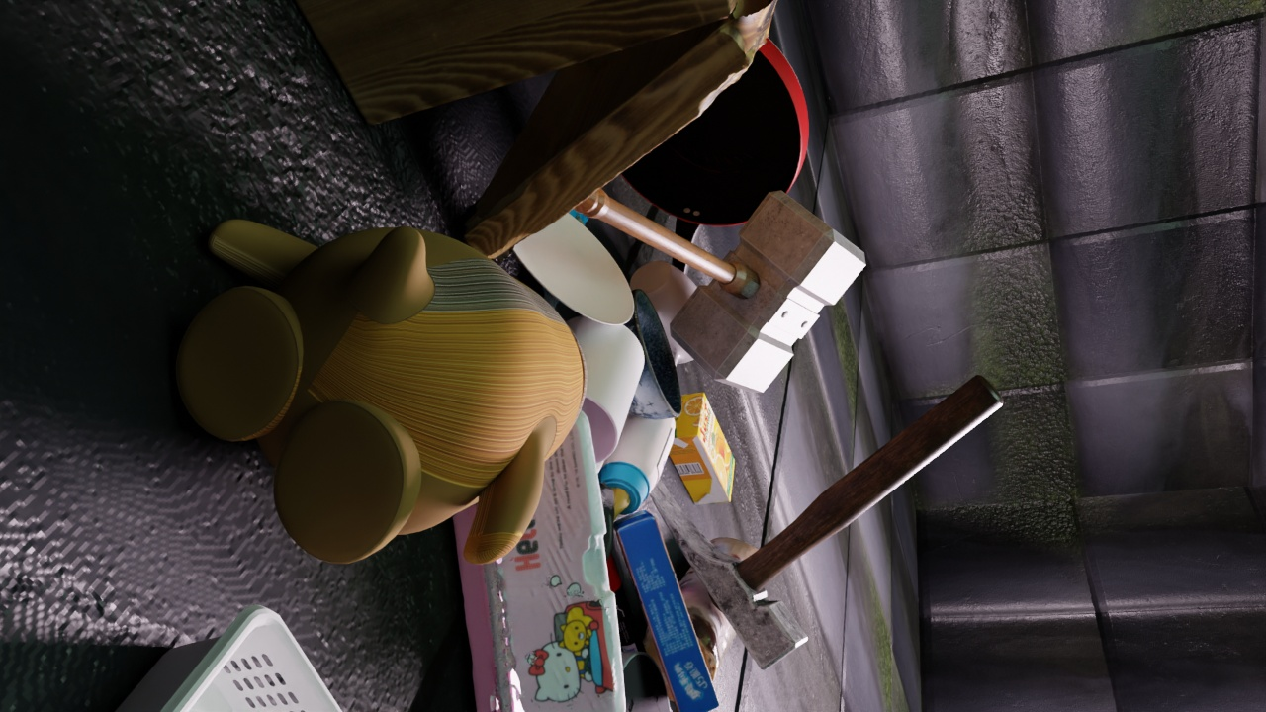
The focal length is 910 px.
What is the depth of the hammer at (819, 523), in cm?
77.4
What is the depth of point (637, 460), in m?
0.748
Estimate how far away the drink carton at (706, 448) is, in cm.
96.6
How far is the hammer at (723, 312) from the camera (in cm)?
72.6
